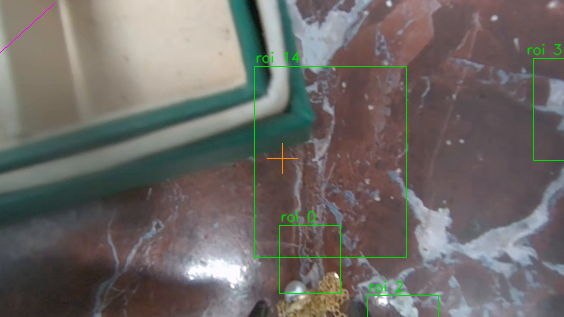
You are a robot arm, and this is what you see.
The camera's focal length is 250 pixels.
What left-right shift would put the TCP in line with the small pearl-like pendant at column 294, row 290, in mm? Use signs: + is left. 7
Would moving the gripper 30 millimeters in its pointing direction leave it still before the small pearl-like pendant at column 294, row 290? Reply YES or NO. NO.
